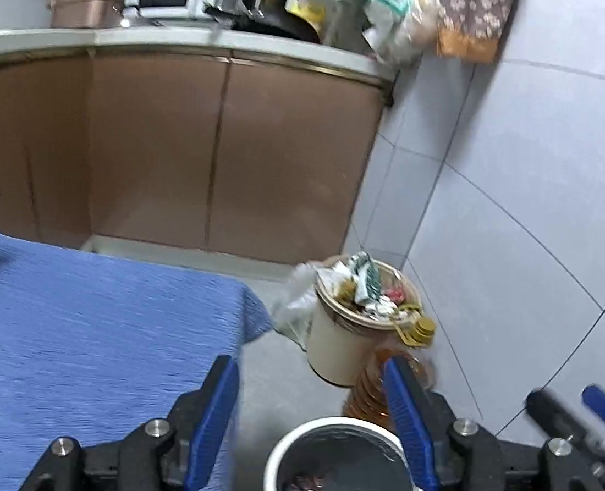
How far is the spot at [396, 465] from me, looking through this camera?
0.456 m
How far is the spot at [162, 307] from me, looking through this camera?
0.359 m
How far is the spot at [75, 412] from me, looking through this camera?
0.217 m
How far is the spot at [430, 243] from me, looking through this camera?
0.833 m
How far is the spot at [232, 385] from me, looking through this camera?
0.107 m
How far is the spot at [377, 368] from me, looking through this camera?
0.660 m
